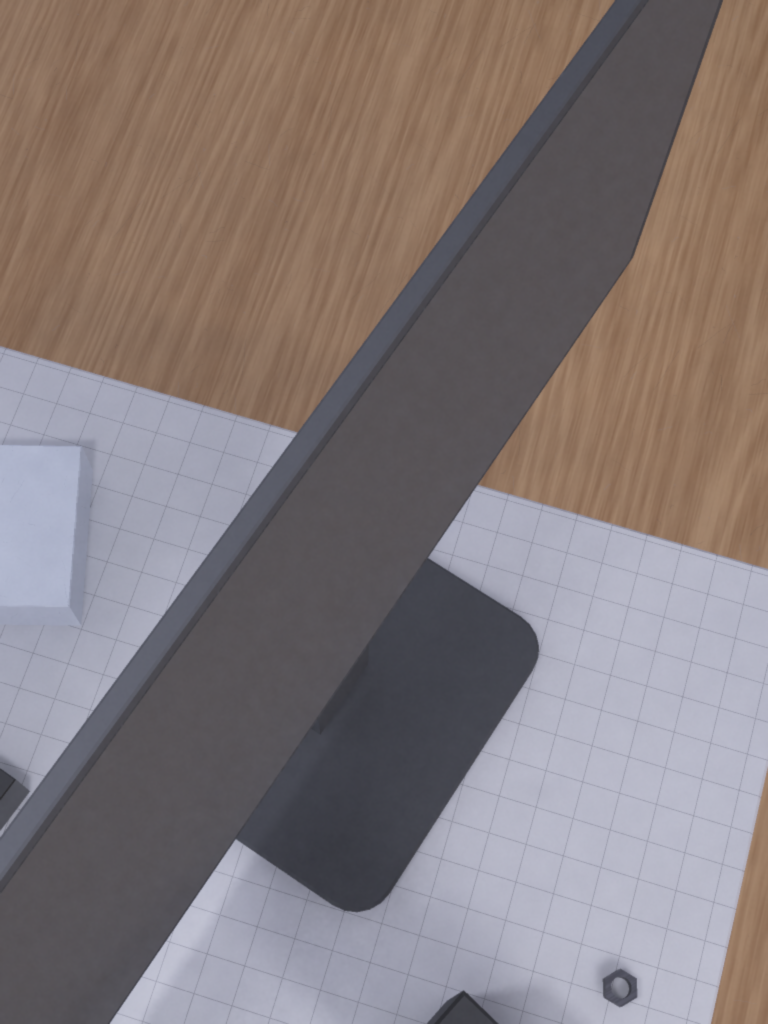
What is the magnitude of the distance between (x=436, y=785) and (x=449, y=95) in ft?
3.763

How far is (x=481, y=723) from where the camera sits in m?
0.993

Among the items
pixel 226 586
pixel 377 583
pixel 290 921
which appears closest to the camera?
pixel 226 586

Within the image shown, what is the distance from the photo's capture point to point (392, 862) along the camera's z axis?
963 mm

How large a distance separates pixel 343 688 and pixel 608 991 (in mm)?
242

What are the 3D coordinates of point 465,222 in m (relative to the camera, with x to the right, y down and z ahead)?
(0.028, -0.100, 0.541)

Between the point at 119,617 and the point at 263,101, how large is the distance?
104.1 centimetres

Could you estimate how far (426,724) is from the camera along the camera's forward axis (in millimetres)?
993

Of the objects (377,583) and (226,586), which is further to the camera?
(377,583)

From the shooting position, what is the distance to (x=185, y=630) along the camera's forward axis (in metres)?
0.495

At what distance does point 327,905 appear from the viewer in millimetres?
964

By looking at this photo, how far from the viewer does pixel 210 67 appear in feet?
6.263

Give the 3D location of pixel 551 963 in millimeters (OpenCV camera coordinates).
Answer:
(103, 277, 955)

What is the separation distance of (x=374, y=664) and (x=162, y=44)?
1.166 metres

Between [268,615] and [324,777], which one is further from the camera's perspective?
[324,777]

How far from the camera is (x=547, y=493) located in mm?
1733

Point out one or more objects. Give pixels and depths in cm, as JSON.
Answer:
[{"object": "nut", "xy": [631, 985], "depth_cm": 94.2}]

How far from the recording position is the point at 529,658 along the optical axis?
3.307ft
